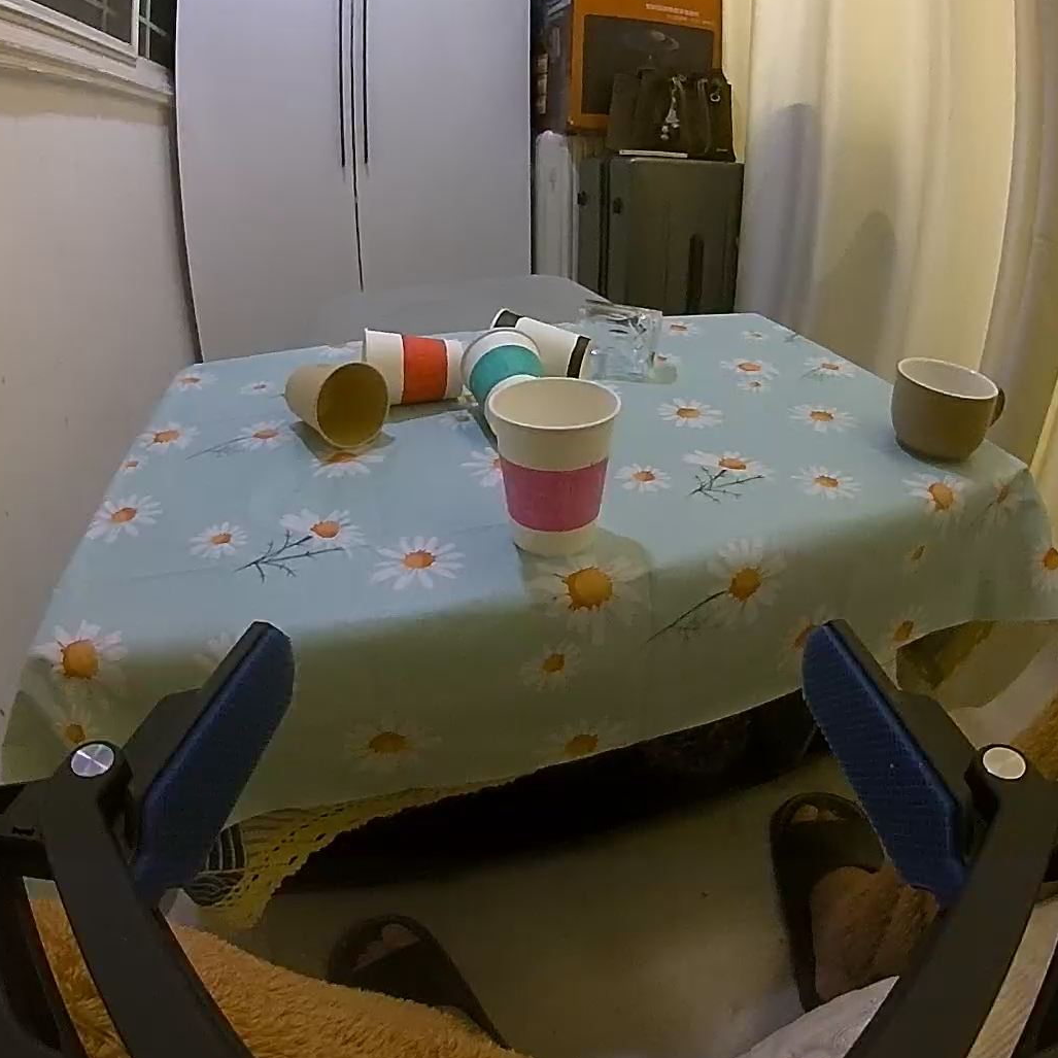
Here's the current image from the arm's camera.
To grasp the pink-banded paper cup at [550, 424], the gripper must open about 6.1 centimetres.
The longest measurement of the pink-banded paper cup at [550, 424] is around 10.7 centimetres.
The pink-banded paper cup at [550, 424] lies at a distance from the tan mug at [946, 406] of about 34.4 centimetres.
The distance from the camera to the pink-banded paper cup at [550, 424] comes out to 36.1 centimetres.
